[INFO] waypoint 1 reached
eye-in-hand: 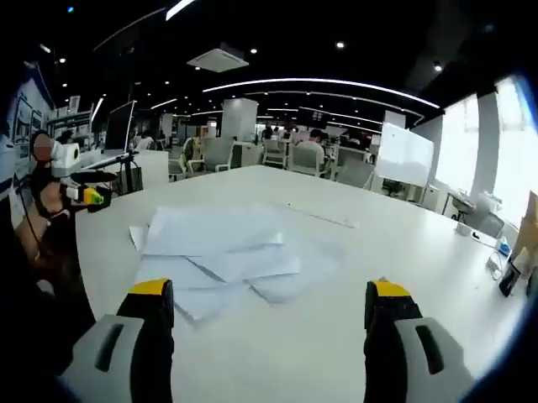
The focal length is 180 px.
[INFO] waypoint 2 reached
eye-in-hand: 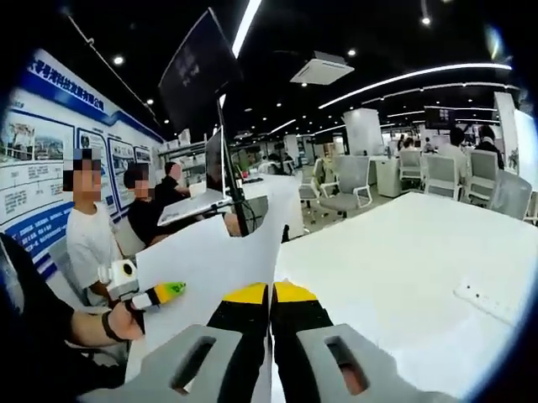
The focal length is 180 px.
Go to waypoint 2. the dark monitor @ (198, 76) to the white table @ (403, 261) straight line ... 87 centimetres
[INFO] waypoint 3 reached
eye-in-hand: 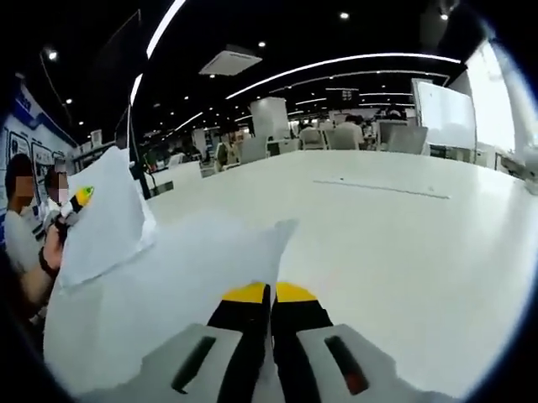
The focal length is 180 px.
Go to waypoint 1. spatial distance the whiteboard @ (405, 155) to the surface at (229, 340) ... 217 centimetres
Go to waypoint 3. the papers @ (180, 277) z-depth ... 15 centimetres
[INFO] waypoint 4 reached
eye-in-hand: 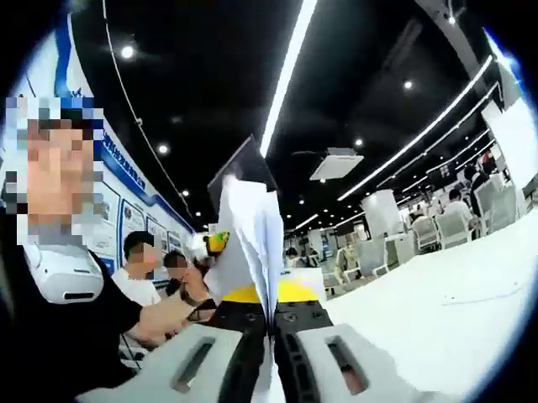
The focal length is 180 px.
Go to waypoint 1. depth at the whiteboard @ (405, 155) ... 149 centimetres
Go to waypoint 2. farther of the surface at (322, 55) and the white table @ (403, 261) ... the surface at (322, 55)
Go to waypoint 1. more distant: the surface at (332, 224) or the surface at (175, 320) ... the surface at (332, 224)
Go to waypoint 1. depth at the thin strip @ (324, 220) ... 51 centimetres
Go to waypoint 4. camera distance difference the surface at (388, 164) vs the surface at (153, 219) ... 129 centimetres
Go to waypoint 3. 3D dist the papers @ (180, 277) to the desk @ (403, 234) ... 24 centimetres
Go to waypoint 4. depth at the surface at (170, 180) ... 326 centimetres
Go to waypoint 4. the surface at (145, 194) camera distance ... 239 centimetres
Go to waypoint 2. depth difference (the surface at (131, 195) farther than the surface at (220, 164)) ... 167 centimetres
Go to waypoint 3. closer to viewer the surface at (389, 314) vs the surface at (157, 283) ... the surface at (389, 314)
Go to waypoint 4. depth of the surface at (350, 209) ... 563 centimetres
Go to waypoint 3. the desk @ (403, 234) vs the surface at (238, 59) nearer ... the desk @ (403, 234)
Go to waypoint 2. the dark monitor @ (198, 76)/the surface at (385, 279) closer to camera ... the surface at (385, 279)
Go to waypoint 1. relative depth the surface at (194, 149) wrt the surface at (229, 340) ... 232 centimetres
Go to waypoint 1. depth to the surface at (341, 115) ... 482 centimetres
